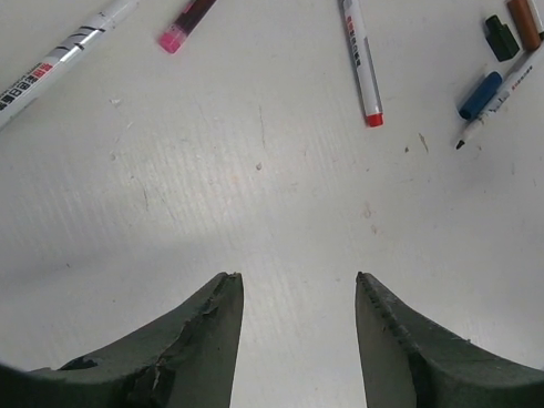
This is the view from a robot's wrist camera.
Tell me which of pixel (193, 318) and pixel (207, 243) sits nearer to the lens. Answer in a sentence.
In the comparison between pixel (193, 318) and pixel (207, 243), the closer to the camera is pixel (193, 318).
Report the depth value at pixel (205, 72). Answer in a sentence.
The range from the camera to pixel (205, 72) is 24.0 centimeters.
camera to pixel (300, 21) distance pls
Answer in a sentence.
Pixel (300, 21) is at a depth of 26.1 centimeters.
